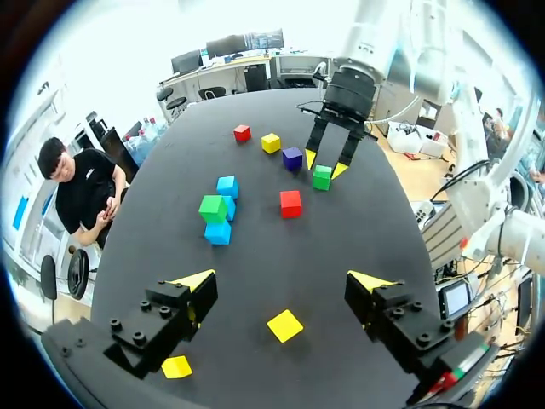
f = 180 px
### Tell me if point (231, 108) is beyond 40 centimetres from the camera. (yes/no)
Yes

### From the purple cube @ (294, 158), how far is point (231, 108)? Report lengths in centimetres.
distance from the purple cube @ (294, 158) to point (231, 108) is roughly 41.5 centimetres

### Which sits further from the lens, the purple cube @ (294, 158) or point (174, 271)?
Of point (174, 271) and the purple cube @ (294, 158), the more distant from the viewpoint is the purple cube @ (294, 158).

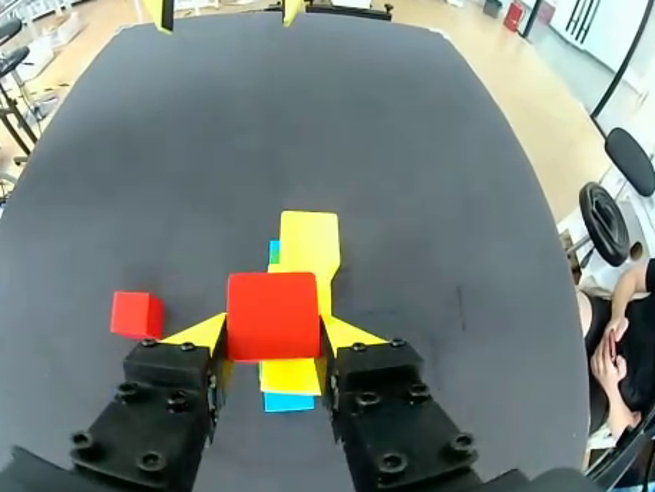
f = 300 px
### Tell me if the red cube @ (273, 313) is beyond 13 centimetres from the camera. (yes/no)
No

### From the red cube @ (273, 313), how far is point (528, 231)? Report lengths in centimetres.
distance from the red cube @ (273, 313) to point (528, 231) is roughly 31.3 centimetres

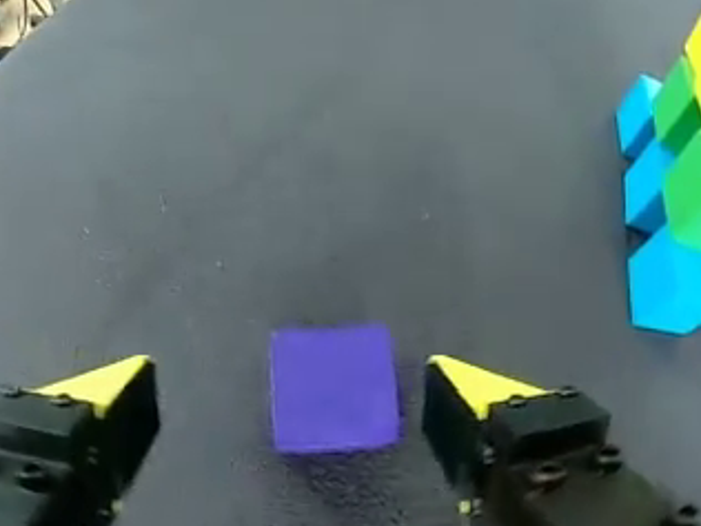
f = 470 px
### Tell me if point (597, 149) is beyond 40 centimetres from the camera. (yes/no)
No

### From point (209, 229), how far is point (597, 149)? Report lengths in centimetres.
distance from point (209, 229) to point (597, 149) is roughly 17.3 centimetres

